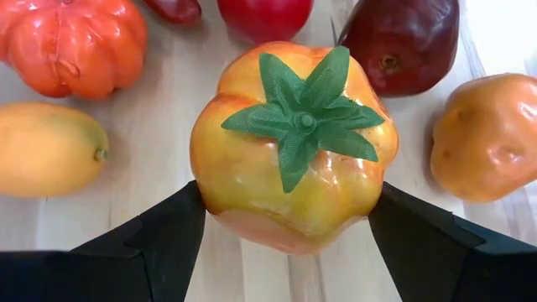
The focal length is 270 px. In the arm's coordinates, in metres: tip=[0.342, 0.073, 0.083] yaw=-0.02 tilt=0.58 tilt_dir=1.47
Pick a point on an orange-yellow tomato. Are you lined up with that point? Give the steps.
Orange-yellow tomato: pixel (293, 143)
Where the gripper would land: (293, 195)
Error right in the image ≈ -0.004 m
Error up in the image ≈ 0.013 m
Image right, in the arm's axes = (cos(yaw), sin(yaw)) = (cos(-0.02), sin(-0.02)) = (1.000, -0.020)
Image up, in the arm's axes = (-sin(yaw), cos(yaw)) = (0.020, 1.000)
Move = error right × image right + error up × image up = -0.004 × (1.000, -0.020) + 0.013 × (0.020, 1.000) = (-0.004, 0.013) m
New position = tip + move = (0.342, 0.073) + (-0.004, 0.013) = (0.338, 0.086) m
Length of the move = √((-0.004)² + 0.013²) = 0.014 m
Lined up (within 0.02 m)? 0.014 < 0.02, so yes
